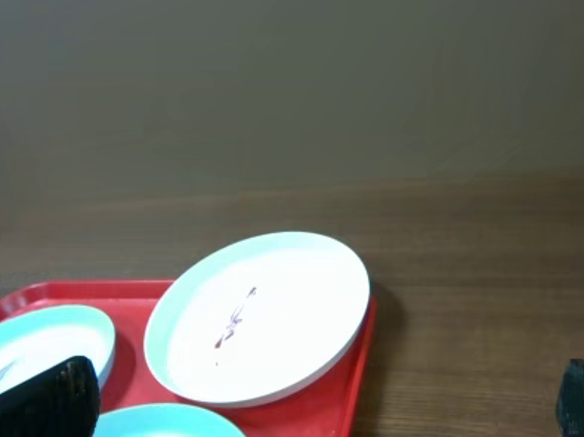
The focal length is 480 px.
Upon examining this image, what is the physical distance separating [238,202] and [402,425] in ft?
1.399

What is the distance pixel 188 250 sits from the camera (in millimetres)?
570

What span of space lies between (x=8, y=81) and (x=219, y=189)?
1.155 ft

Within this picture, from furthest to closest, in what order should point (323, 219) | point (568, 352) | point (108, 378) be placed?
1. point (323, 219)
2. point (108, 378)
3. point (568, 352)

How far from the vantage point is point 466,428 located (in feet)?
0.917

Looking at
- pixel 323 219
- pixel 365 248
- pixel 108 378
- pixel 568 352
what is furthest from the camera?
pixel 323 219

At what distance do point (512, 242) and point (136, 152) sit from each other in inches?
21.13

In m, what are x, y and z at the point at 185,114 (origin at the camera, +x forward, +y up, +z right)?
(0.669, 0.144, -0.145)

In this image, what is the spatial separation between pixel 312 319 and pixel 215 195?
36.8 cm

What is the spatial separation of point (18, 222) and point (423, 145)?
0.639 m

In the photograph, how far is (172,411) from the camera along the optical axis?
0.321 meters

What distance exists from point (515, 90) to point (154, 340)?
454 millimetres

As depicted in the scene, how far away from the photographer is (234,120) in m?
0.649

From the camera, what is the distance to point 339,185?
2.104 feet

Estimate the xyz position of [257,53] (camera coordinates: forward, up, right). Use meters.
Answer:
(0.593, 0.204, -0.041)

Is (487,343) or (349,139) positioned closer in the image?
(487,343)

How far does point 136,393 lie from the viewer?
0.373 meters

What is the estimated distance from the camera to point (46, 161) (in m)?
0.789

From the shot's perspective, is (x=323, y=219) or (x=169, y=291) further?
(x=323, y=219)

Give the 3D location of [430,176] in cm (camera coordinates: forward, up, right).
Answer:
(60.3, 5.4, 17.9)

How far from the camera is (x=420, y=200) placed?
551mm

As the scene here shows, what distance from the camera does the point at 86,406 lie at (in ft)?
0.310

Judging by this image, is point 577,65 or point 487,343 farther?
point 577,65
